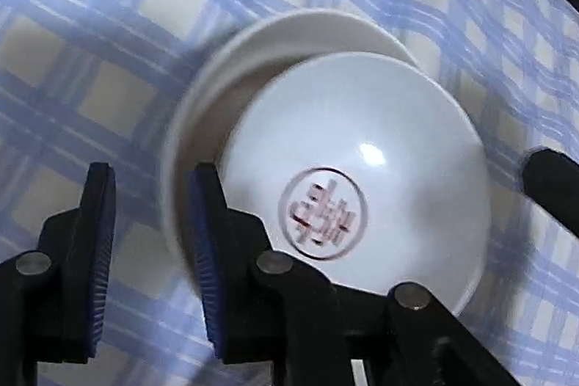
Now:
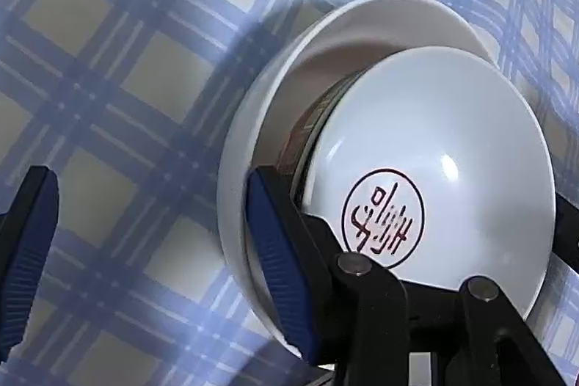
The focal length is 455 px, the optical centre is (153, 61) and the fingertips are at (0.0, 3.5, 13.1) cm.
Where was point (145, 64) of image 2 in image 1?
[97, 91]
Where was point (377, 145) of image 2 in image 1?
[307, 146]
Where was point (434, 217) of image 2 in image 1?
[375, 210]
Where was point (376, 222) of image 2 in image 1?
[316, 216]
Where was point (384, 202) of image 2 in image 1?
[322, 198]
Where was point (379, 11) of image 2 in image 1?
[302, 26]
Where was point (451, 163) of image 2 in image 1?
[378, 157]
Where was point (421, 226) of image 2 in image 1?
[363, 218]
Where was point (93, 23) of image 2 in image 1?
[50, 58]
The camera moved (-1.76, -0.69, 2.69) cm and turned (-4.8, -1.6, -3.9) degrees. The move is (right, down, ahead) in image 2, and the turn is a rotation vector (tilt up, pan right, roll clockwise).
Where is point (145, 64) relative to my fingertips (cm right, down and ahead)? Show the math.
In image 1: (97, 91)
Lens distortion: small
With the camera's turn undone = (97, 91) rotated by (4.8, 1.6, 3.9) degrees = (109, 49)
Disparity in x = 109 − 145 = -36 px
Pixels from centre = 109 − 153 = -44 px
Depth = (focal length × move right − pixels from centre × move ahead) ÷ disparity = (455 × (-1.76) − (-44) × 2.69) ÷ (-36) = (-800.8 − (-118.36)) ÷ (-36) = -682.44 ÷ (-36) = 19.0 cm
Right of the camera = (x − centre x) × depth ÷ focal length = (145 − 153) × 19.0 ÷ 455 = -0.3 cm
Down from the camera = (y − centre y) × depth ÷ focal length = (64 − 61) × 19.0 ÷ 455 = 0.1 cm
From the fingertips = (right, down, depth) − fingertips = (-0.3, 0.1, 19.0) − (0.0, 3.5, 13.1) = (-0.3, -3.4, 5.9) cm
Would closing now pinch that exact spot? no
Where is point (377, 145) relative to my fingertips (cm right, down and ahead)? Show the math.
In image 1: (307, 146)
Lens distortion: too large to triangulate
Depth by eye ≈ 14.5 cm
Right of the camera ≈ 7.9 cm
Down from the camera ≈ 3.0 cm
From the fingertips = (right, down, depth) − fingertips = (7.9, 3.0, 14.5) − (0.0, 3.5, 13.1) = (7.9, -0.5, 1.4) cm
Would closing now pinch that exact spot? no
